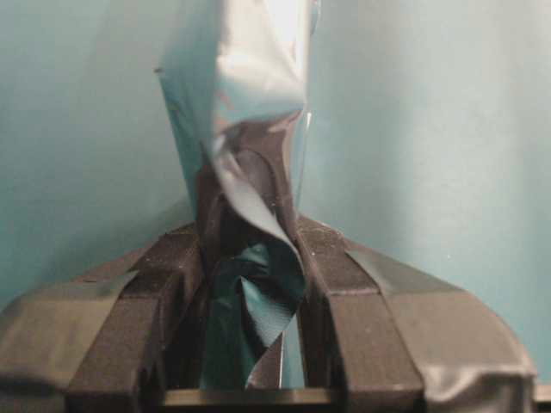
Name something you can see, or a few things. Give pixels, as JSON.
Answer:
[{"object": "foil", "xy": [250, 103]}]

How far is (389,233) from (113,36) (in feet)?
0.401

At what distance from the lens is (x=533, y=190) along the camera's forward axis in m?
0.188

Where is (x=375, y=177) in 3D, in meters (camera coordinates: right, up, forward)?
(0.037, 0.009, 0.186)

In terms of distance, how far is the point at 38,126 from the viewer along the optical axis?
7.20 inches

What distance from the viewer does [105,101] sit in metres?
0.189

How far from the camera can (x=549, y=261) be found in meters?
0.177

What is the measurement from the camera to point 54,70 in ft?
0.634

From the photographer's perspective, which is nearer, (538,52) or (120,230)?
(120,230)

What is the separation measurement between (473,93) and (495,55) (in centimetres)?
2.2

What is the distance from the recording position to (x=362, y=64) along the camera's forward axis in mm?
206

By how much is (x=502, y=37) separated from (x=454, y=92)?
37 millimetres

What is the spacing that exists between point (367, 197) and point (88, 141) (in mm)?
95

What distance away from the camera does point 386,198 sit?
183 millimetres

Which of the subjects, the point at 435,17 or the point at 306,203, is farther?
the point at 435,17

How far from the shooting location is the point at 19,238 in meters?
0.165

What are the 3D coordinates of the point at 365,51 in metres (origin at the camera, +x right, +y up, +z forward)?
(0.038, 0.058, 0.208)
